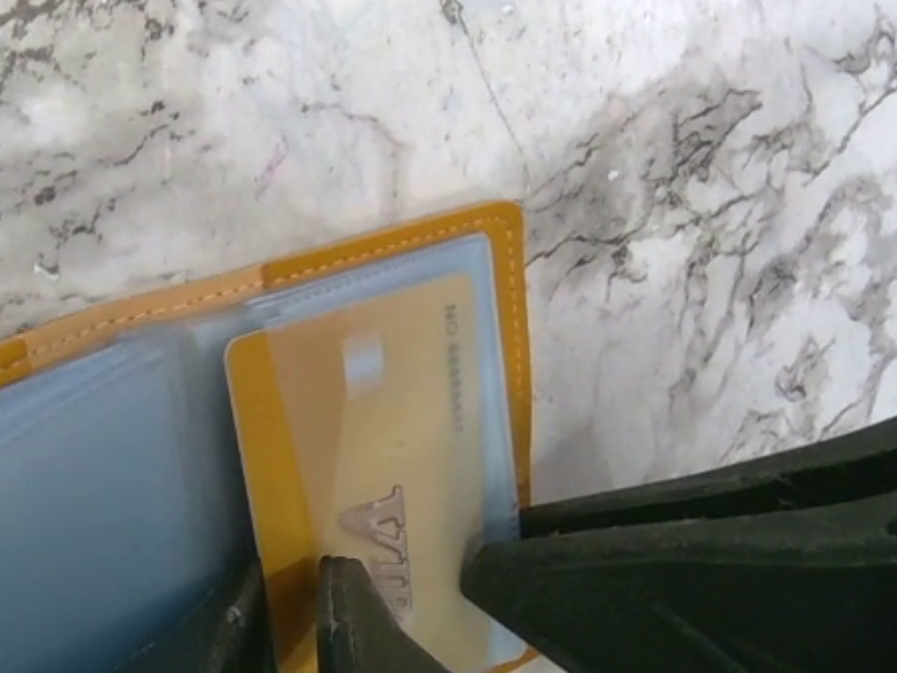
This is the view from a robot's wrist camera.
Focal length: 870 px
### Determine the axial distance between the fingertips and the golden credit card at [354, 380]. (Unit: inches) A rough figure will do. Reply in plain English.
Only counting the approach direction, the golden credit card is forward of the fingertip plane by 1 inch.

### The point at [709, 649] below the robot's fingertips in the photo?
Yes.

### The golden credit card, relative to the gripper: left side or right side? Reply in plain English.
With respect to the fingers, the golden credit card is located on the right.

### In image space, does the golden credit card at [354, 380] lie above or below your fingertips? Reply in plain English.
In the picture, the golden credit card at [354, 380] is above the fingertips.

